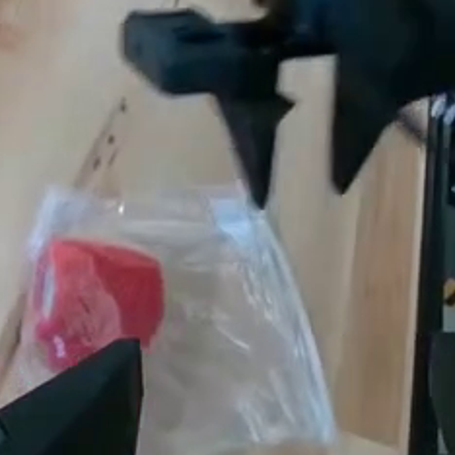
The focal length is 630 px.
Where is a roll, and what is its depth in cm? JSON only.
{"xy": [98, 300], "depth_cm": 31.5}
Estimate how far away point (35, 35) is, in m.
0.392
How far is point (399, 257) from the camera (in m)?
0.435
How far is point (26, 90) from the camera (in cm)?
37.4
